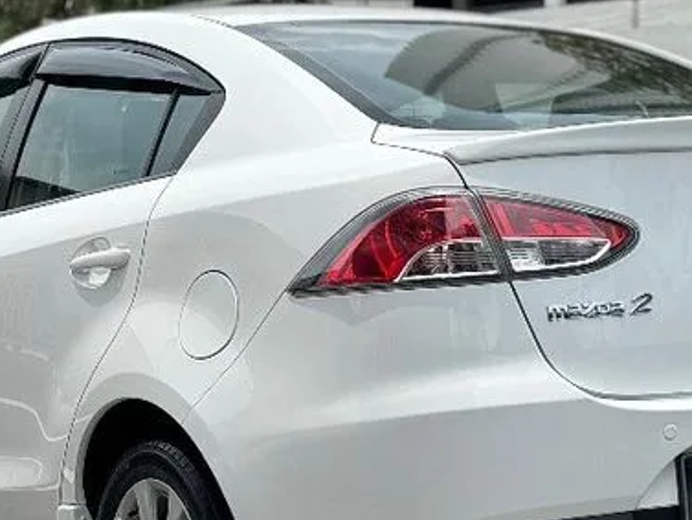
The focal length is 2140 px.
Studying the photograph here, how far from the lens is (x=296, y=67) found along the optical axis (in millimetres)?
4704

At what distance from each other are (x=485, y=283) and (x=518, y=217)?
0.48 feet

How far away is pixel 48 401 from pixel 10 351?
24 cm

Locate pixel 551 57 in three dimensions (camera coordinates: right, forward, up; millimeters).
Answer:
(481, 5000, 472)

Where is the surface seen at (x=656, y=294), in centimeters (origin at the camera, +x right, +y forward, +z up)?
(60, 413, -7)

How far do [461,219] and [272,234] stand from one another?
1.42 ft

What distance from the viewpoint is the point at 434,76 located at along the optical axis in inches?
186

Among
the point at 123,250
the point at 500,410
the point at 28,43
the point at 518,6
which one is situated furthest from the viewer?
the point at 518,6

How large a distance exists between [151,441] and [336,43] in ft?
3.41

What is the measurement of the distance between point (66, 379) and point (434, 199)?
3.85 feet

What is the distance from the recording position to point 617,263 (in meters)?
4.11

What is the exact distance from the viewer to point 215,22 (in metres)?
5.04

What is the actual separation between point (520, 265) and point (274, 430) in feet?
1.89

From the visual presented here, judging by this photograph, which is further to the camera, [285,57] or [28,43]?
[28,43]

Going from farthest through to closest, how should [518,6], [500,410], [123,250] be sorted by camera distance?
1. [518,6]
2. [123,250]
3. [500,410]

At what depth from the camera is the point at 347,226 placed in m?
4.14

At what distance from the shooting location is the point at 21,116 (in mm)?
5502

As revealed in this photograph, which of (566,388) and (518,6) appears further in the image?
(518,6)

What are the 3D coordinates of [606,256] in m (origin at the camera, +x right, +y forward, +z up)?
(0.50, 4.10, 0.01)

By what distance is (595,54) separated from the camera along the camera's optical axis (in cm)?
515

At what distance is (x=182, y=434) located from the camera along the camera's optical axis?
444cm

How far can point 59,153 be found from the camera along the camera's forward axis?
5261mm

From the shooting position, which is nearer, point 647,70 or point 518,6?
point 647,70
